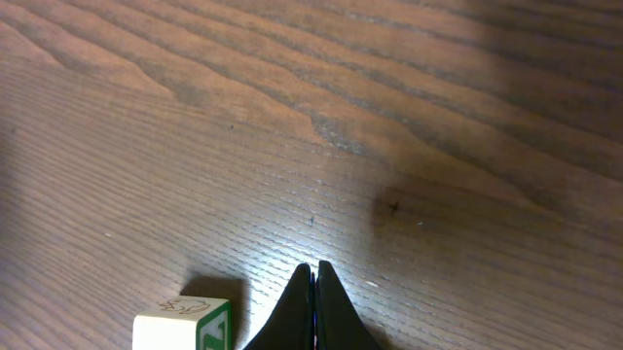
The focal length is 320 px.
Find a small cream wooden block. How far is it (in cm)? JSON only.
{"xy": [187, 325], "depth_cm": 12.6}
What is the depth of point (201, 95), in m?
0.17
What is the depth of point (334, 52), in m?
0.15
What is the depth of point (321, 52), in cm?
15.2
